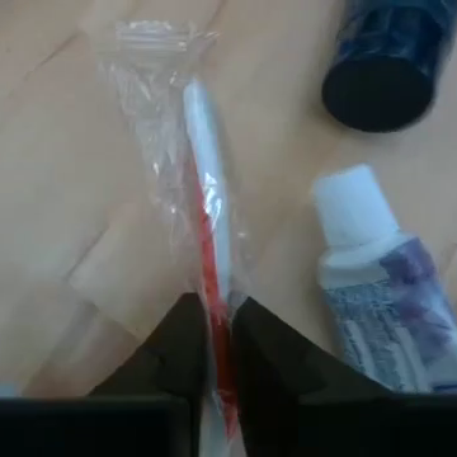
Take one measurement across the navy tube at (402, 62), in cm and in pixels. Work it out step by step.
Physical size ≈ 2.7 cm
Edges: (337, 42), (440, 74)
Size in the image = sqrt((440 - 337)^2 + (74 - 42)^2) = 108 px
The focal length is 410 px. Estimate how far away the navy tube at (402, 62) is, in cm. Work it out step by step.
Distance from the camera = focal length * physical size / size in the image = 410 * 2.7 / 108 = 10.2 cm
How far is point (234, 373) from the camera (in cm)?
9.0
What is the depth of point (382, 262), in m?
0.094
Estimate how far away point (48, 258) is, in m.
0.112
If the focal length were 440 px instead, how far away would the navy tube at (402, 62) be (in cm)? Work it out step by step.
Distance from the camera = focal length * physical size / size in the image = 440 * 2.7 / 108 = 11.0 cm
